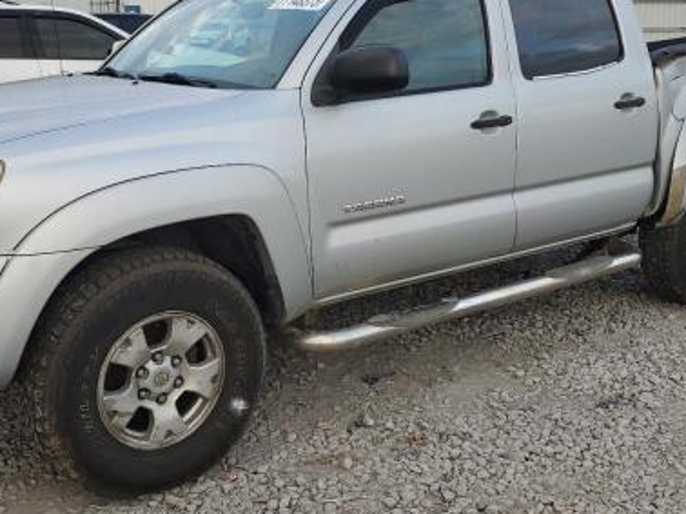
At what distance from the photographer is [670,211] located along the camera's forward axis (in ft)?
16.0

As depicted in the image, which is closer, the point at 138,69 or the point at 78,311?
the point at 78,311

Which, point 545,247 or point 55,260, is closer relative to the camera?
point 55,260

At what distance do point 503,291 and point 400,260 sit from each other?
2.17 ft

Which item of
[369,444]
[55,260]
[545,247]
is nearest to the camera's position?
[55,260]

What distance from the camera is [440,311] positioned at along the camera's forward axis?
392 cm

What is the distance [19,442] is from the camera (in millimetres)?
3656

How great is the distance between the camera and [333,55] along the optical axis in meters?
3.55

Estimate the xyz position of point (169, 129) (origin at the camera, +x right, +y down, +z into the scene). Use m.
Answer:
(-0.59, -0.43, 3.16)

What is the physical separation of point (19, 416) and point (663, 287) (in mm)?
3405

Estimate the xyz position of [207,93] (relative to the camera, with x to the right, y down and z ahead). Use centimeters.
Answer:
(-51, -61, 347)

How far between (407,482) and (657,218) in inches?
90.0

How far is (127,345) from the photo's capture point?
3.09 metres

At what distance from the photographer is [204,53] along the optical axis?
3964 mm

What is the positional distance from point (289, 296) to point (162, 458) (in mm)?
732

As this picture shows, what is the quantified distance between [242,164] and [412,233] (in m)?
0.85

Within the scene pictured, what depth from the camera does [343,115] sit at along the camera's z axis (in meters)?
3.52

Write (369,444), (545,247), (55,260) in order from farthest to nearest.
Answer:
(545,247), (369,444), (55,260)

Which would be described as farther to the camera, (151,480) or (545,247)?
(545,247)

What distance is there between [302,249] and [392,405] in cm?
98

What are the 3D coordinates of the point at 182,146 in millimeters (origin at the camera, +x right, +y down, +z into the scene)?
(-545, -376, 3151)

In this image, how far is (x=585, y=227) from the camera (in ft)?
15.0

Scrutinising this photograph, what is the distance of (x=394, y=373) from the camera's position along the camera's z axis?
4.40 meters
